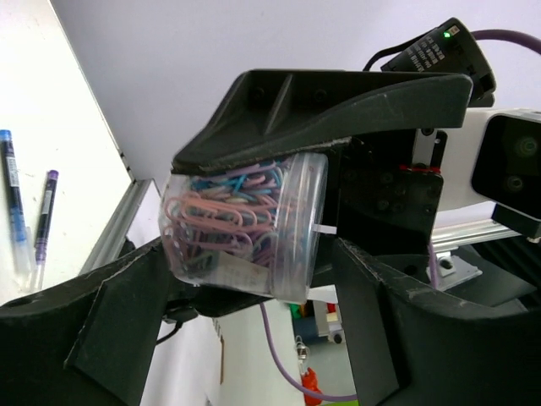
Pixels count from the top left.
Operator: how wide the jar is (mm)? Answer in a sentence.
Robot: I'd say 53 millimeters.
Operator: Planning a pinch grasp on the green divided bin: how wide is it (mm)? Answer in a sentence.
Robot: This photo doesn't show any green divided bin.
